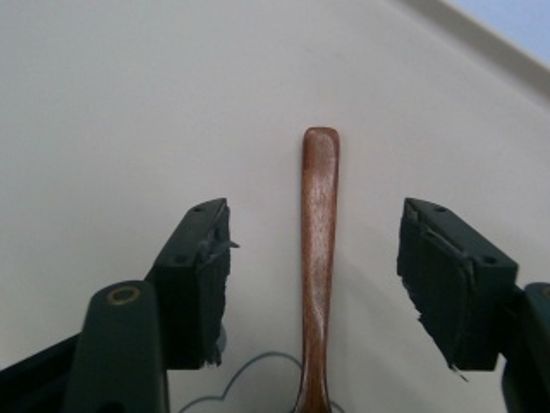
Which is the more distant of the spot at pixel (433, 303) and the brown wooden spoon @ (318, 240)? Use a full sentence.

Between the spot at pixel (433, 303) and the brown wooden spoon @ (318, 240), the one lying at greater depth is the brown wooden spoon @ (318, 240).

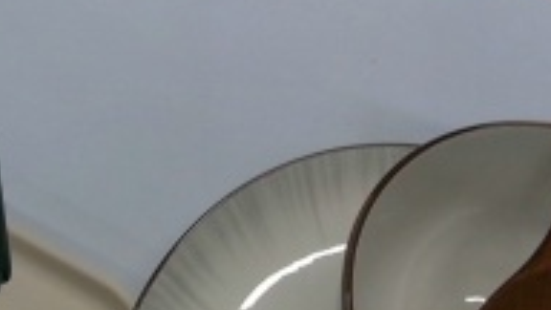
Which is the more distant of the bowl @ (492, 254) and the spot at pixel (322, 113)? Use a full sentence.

Between the bowl @ (492, 254) and the spot at pixel (322, 113), the one lying at greater depth is the spot at pixel (322, 113).

